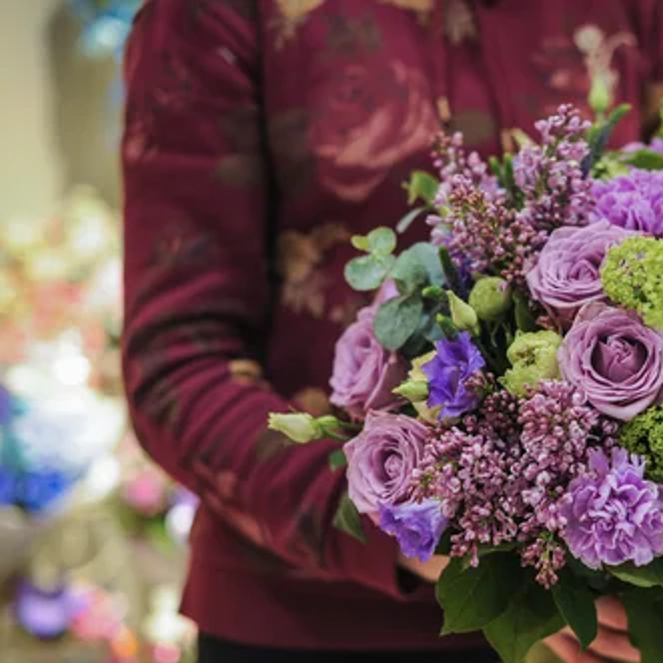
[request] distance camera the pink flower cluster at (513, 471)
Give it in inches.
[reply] 49.4
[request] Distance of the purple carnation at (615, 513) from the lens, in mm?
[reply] 1237
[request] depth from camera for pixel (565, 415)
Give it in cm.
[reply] 124.6
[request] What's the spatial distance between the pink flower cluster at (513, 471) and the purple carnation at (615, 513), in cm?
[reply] 6.3
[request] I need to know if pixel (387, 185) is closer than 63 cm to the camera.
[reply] Nope.
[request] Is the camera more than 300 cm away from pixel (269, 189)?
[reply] Nope.
